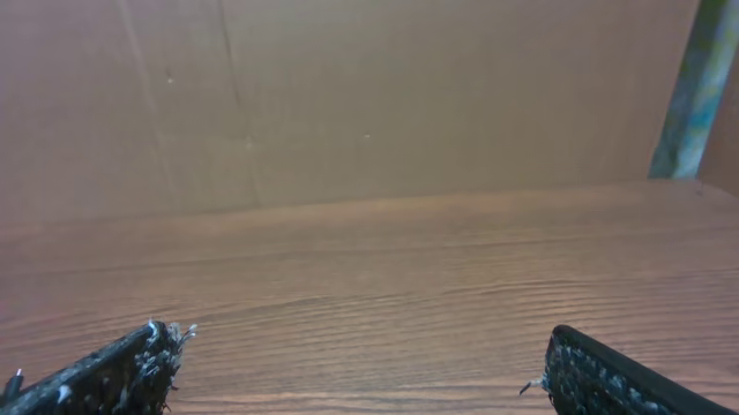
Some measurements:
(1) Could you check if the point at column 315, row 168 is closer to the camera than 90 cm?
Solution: yep
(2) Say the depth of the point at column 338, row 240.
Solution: 52.0 cm, roughly.
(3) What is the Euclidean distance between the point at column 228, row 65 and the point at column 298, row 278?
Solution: About 33.9 cm, straight-line.
